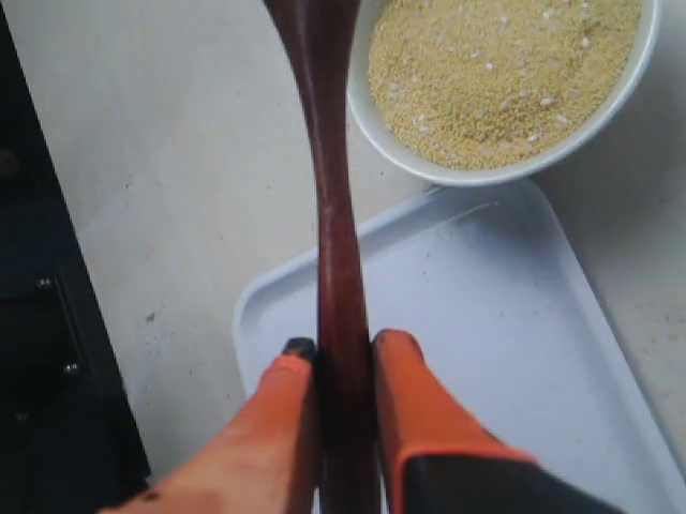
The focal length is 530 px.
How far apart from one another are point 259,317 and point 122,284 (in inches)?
5.10

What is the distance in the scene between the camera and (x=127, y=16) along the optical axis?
1.369 feet

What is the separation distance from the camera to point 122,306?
38.5 cm

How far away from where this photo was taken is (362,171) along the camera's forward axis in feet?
0.975

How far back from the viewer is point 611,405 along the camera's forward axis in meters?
0.222

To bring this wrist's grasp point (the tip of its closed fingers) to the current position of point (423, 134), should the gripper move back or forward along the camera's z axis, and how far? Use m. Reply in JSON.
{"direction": "forward", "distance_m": 0.114}

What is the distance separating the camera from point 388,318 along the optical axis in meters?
0.277

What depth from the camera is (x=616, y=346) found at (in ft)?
0.729

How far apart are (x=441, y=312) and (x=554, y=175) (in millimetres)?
84

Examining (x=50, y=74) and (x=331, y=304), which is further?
(x=50, y=74)

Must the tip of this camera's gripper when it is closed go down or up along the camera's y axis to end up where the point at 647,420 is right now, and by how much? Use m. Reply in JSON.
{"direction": "down", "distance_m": 0.041}

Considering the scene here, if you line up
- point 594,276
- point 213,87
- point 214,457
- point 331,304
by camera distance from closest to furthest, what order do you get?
point 214,457
point 331,304
point 594,276
point 213,87

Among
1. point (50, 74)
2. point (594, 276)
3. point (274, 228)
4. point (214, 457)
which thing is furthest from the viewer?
point (50, 74)

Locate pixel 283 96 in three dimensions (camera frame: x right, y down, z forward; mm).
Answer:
(-36, -86, 331)

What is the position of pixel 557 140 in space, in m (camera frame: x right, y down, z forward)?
(0.084, -0.037, 0.207)

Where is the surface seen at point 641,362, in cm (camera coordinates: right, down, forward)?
(12.4, 5.3, 22.0)

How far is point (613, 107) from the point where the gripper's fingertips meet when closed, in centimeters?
14.0

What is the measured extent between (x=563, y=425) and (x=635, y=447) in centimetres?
2.7

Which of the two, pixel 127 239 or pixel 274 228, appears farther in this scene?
pixel 127 239

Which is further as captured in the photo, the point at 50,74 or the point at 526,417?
the point at 50,74

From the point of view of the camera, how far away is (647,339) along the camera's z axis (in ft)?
0.721

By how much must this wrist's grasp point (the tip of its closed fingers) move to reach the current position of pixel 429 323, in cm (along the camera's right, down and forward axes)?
(4.2, 1.1, 14.5)

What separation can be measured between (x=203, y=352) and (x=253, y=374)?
0.154ft

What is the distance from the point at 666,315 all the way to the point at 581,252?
0.134ft

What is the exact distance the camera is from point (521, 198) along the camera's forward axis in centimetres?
24.8

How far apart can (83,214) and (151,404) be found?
0.161 metres

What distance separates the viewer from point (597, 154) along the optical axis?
0.239 metres
